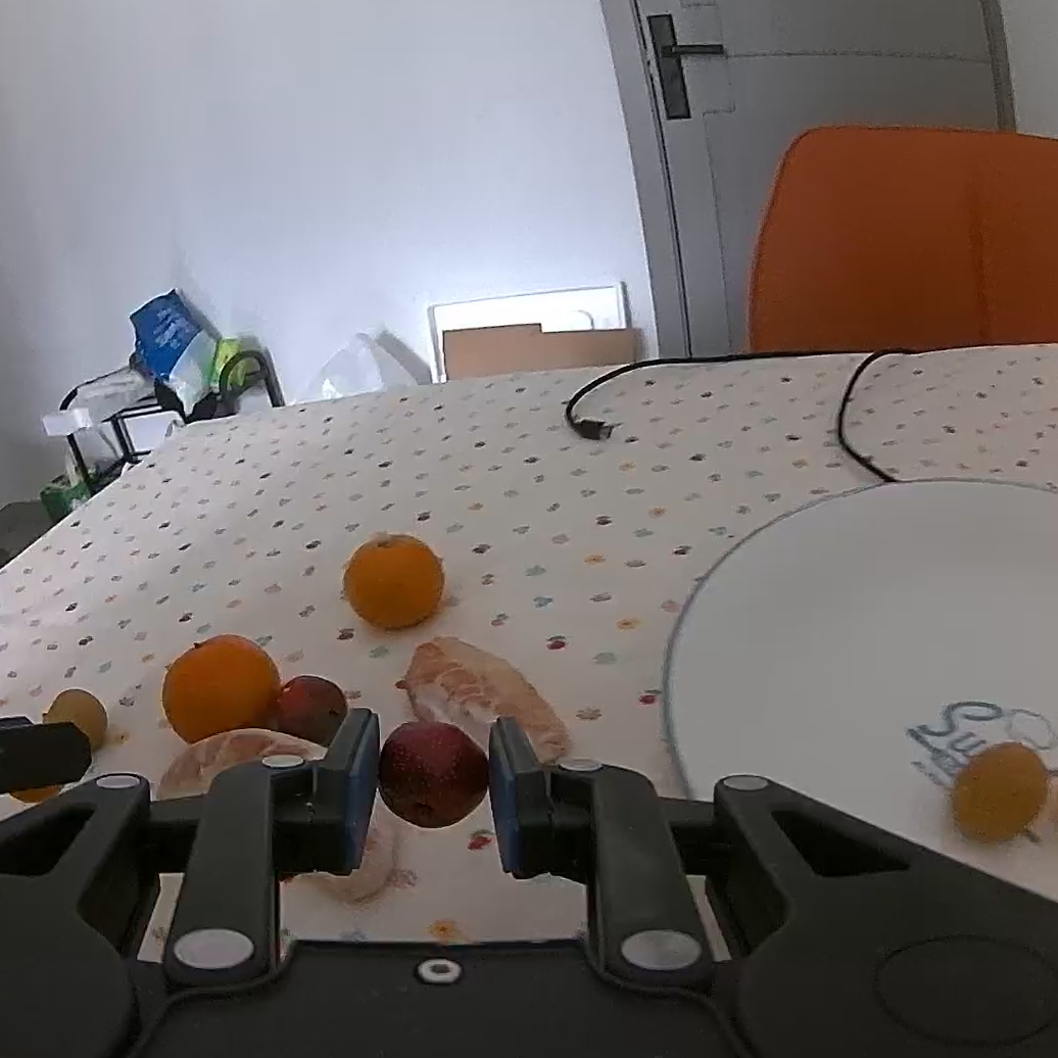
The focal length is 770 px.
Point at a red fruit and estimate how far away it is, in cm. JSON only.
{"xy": [431, 769], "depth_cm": 11.8}
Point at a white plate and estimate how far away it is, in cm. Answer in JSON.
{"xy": [879, 636], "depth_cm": 21.8}
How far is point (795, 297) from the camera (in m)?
0.56
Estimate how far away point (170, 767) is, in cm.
23.9
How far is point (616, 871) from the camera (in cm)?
7.0
